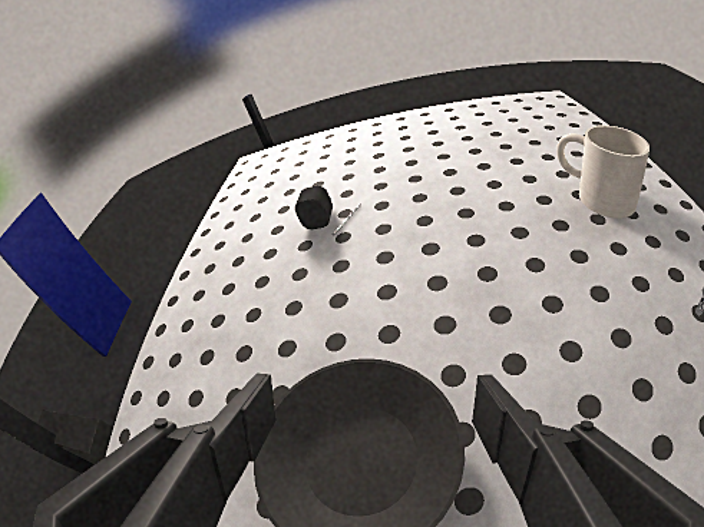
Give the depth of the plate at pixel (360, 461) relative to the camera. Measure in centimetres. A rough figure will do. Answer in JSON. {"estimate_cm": 21}
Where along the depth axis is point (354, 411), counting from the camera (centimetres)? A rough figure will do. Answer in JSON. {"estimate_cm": 25}
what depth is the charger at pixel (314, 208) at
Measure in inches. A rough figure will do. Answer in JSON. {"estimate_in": 16}
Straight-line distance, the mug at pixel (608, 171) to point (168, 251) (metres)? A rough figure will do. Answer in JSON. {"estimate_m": 2.81}
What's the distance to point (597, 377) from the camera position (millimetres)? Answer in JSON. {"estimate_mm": 202}
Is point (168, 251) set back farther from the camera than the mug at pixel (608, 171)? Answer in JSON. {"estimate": true}
